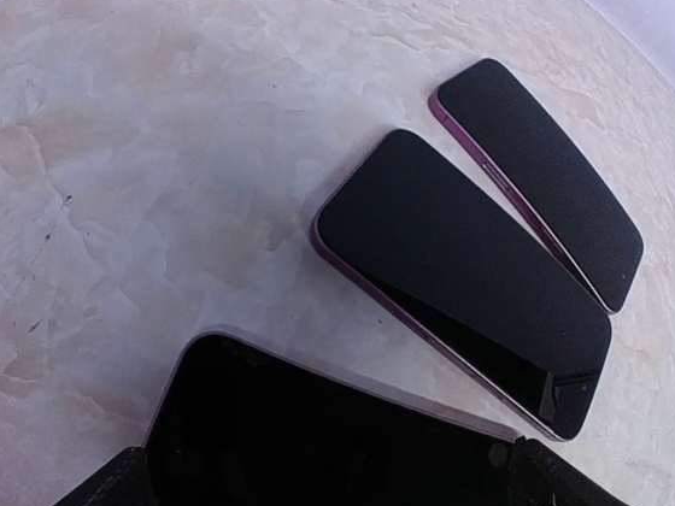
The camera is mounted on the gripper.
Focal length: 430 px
> How far off is the point at (170, 323) from the point at (459, 417) in millimetres?
The point at (459, 417) and the point at (170, 323) are 111 mm apart.
> Of the point at (469, 230) and the point at (170, 323), which sits deeper in the scene?
Of the point at (469, 230) and the point at (170, 323), the more remote from the camera is the point at (469, 230).
> Is the distance from the camera to the point at (652, 209) smaller than the distance from the camera to the point at (459, 417)? Return a boolean.
False
